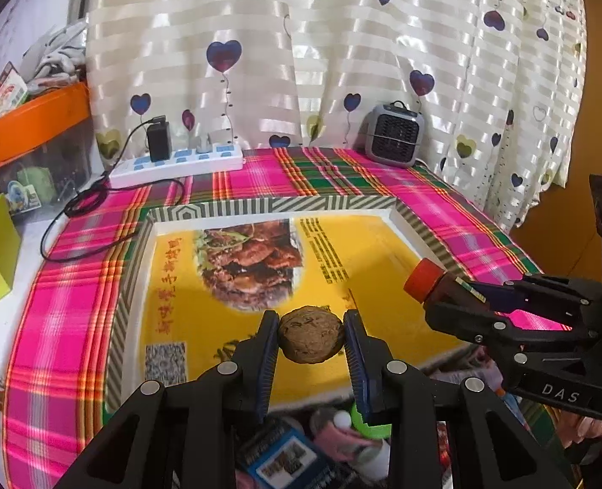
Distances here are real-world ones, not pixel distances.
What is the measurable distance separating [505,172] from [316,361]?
982mm

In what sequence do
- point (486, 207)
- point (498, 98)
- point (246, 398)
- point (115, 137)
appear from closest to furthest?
point (246, 398)
point (115, 137)
point (498, 98)
point (486, 207)

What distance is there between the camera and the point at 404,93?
1.668 feet

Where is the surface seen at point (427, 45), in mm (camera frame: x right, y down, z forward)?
(280, -454, 410)

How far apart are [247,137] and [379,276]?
412mm

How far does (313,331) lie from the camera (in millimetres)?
103

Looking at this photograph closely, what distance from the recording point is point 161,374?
161 millimetres

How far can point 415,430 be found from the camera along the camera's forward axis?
4.8 cm

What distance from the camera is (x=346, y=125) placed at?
21.18 inches

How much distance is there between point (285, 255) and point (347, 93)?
399 mm

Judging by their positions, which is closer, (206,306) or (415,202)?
(206,306)

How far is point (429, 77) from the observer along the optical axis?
464 mm

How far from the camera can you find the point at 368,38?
39.2 centimetres

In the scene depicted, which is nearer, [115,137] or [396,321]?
[396,321]

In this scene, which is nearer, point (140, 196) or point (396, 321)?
point (396, 321)

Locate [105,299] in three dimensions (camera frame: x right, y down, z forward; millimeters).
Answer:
(-202, 55, 208)

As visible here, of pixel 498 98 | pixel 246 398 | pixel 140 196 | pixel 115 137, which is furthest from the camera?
pixel 498 98

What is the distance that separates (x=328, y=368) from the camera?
0.596ft

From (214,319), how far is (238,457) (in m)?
0.123

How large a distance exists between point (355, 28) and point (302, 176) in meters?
0.329

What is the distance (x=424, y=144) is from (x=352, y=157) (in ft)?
0.718

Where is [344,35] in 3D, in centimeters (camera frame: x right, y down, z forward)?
(8.1, -41.0, 38.5)

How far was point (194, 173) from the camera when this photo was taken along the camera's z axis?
41.9cm
